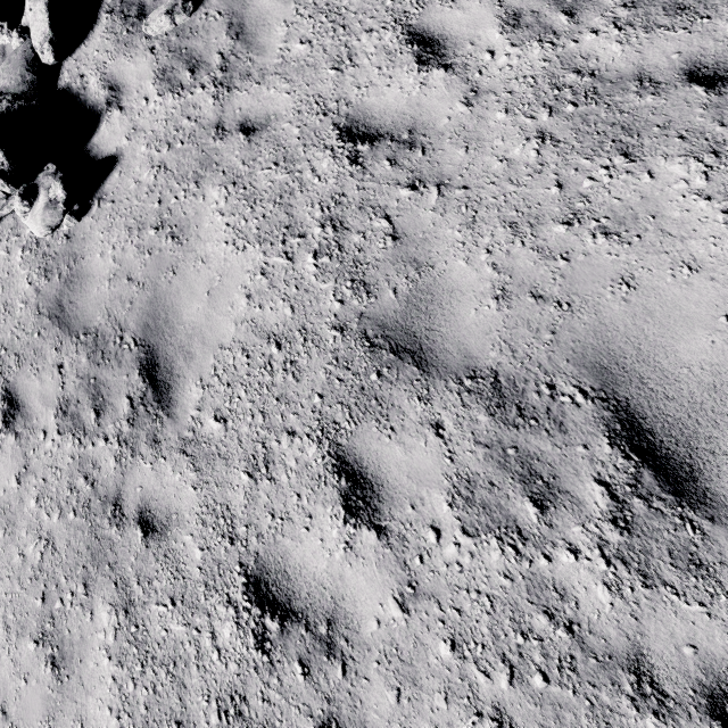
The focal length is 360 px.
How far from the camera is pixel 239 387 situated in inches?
129

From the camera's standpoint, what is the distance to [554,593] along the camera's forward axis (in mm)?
2246

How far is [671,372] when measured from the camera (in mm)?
2342

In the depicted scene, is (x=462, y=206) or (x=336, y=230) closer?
(x=462, y=206)

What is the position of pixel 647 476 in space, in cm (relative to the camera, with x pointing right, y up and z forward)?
(175, -69, 224)

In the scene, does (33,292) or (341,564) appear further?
(33,292)

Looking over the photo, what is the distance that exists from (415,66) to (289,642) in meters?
5.13

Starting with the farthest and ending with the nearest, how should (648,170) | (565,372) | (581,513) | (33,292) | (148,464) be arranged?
1. (33,292)
2. (148,464)
3. (648,170)
4. (565,372)
5. (581,513)

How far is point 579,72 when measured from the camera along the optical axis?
122 inches

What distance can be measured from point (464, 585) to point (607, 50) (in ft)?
14.3

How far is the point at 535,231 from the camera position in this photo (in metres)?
2.86

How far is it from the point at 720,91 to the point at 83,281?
620cm

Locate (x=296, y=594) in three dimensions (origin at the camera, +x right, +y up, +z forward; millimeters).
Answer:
(-501, -1704, 2693)

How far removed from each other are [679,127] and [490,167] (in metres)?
1.34

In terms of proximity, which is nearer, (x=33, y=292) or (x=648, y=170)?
(x=648, y=170)

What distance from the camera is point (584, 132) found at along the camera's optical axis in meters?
2.95

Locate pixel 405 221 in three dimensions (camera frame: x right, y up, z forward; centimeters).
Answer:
(37, 126, 321)

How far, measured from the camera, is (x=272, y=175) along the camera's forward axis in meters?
3.78

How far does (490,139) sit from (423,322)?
1761 mm

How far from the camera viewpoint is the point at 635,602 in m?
2.11

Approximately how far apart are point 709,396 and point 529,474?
117 centimetres

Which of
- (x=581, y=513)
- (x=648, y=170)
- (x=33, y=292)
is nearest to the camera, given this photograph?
(x=581, y=513)

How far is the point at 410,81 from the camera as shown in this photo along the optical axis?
357 centimetres
